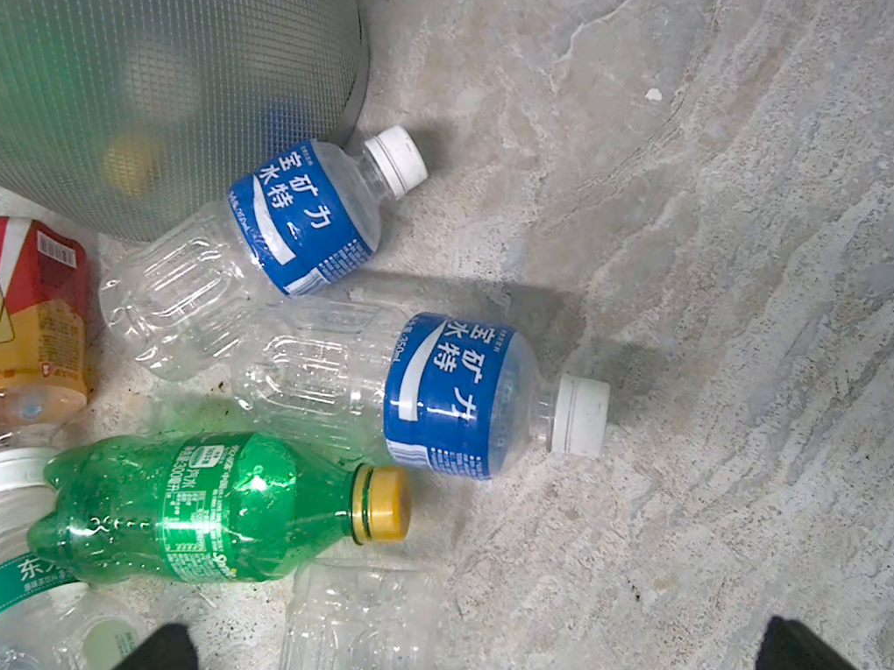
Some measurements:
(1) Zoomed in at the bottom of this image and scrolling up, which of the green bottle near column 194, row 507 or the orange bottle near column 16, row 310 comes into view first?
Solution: the green bottle
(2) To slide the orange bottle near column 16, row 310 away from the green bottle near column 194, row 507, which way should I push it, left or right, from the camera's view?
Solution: left
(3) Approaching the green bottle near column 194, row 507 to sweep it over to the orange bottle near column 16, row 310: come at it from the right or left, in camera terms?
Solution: right
